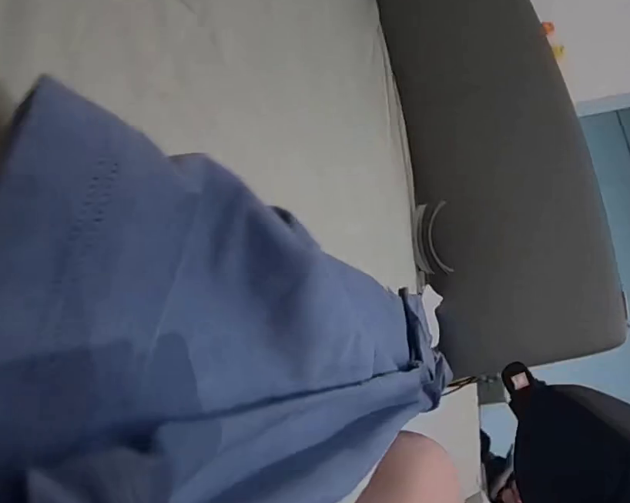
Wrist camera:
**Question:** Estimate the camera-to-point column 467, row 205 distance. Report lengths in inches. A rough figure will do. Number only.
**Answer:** 42

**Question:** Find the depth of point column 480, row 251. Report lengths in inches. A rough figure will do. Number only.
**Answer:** 41

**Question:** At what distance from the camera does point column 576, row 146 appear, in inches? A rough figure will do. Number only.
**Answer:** 39

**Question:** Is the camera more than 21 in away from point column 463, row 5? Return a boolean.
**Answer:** True

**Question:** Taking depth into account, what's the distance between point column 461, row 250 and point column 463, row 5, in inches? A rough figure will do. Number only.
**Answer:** 30

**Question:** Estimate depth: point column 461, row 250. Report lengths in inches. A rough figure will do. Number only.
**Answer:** 41

